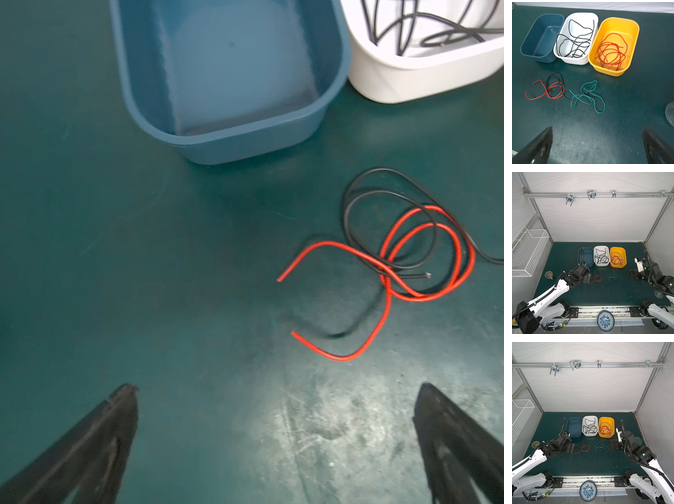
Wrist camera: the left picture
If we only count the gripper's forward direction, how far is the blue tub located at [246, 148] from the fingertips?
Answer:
6.8 inches
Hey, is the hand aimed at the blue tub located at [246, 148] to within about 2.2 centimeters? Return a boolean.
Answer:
false
